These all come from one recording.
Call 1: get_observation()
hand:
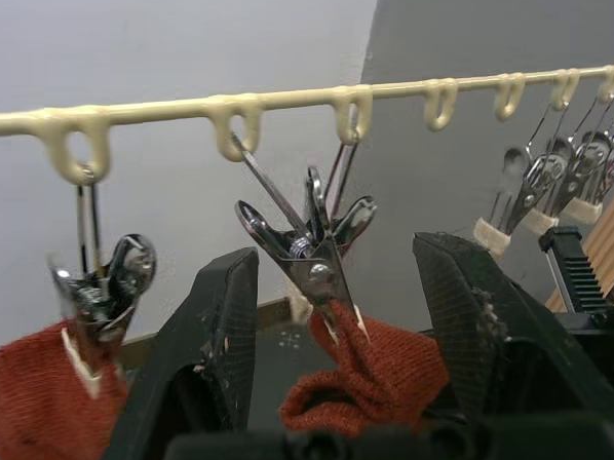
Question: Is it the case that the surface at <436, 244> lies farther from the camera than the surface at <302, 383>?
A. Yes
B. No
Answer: B

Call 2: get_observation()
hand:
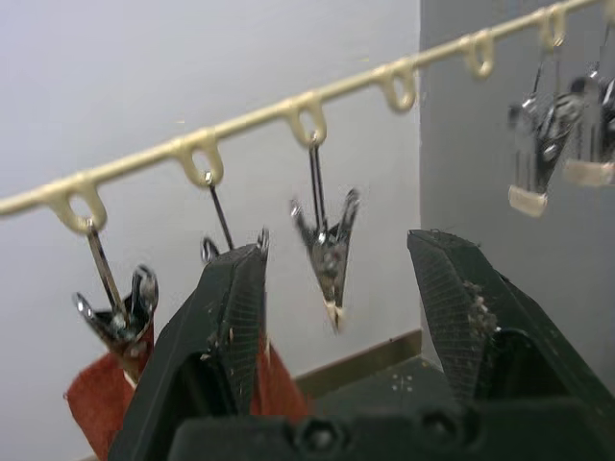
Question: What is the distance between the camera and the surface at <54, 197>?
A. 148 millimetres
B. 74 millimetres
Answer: A

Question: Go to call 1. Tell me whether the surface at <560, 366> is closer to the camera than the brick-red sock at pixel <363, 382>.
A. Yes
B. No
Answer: A

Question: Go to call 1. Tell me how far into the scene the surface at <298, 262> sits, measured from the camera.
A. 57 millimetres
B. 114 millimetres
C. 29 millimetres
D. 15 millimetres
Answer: B

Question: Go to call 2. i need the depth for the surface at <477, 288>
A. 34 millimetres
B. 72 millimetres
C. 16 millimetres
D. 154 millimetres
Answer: B

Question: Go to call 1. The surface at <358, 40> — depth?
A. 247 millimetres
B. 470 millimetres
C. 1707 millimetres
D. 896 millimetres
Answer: D

